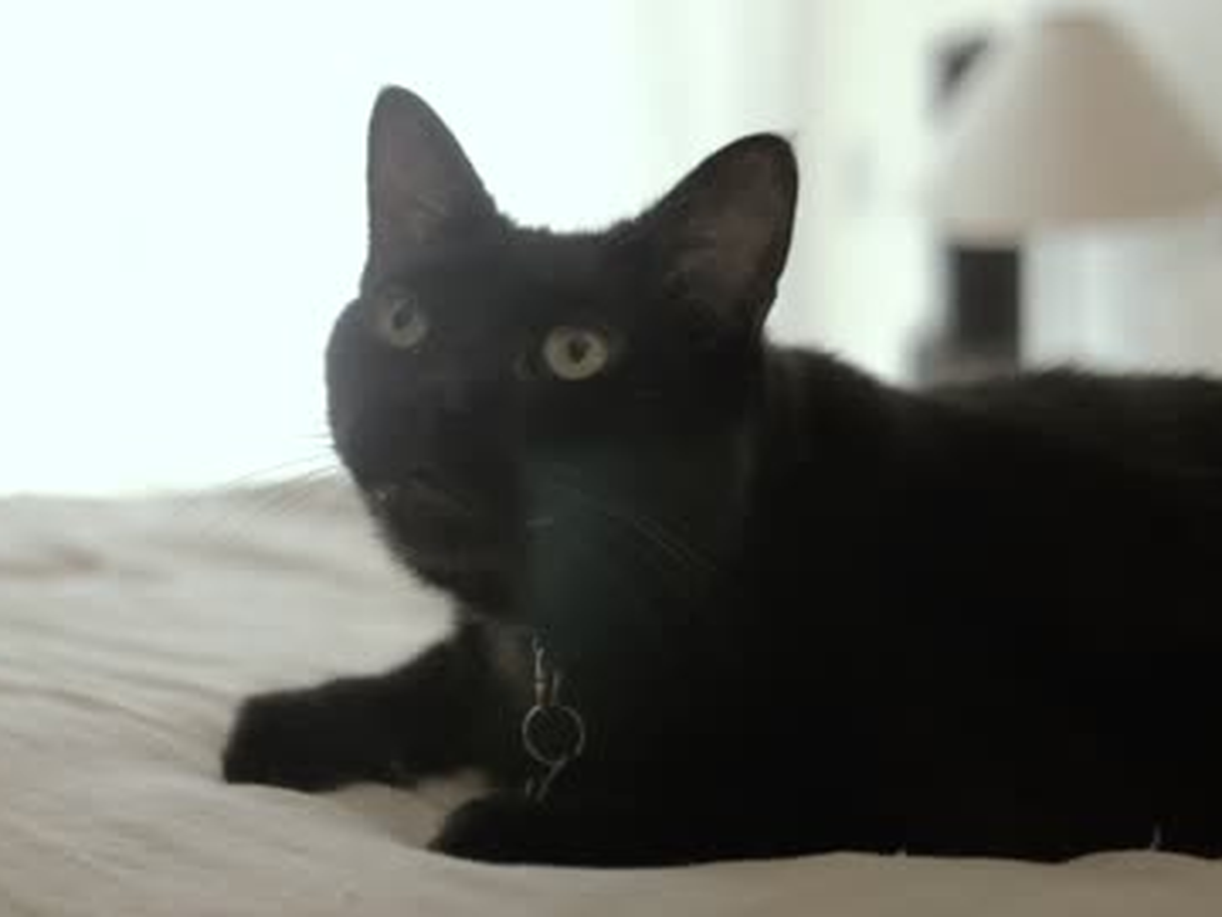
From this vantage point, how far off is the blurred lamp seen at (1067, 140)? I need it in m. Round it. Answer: Roughly 3.00 metres.
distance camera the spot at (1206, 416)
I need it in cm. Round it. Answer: The camera is 159 centimetres from the spot at (1206, 416).
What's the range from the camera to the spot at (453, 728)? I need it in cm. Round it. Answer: The spot at (453, 728) sits about 155 centimetres away.
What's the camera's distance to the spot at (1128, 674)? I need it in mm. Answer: Somewhere near 1444 millimetres.
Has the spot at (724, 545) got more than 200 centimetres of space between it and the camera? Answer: no
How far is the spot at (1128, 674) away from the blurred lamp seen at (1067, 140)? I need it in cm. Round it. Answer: Estimated: 166 centimetres.
